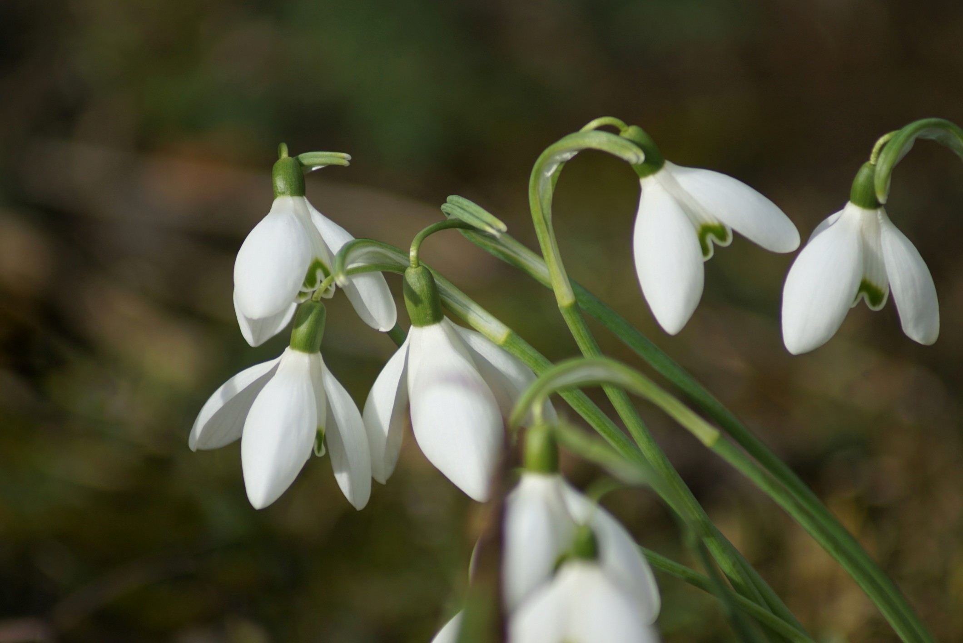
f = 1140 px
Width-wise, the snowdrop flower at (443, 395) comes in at 2 cm.
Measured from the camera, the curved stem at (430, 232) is 14 cm away.
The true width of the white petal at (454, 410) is 1 cm.
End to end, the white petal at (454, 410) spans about 2 cm.
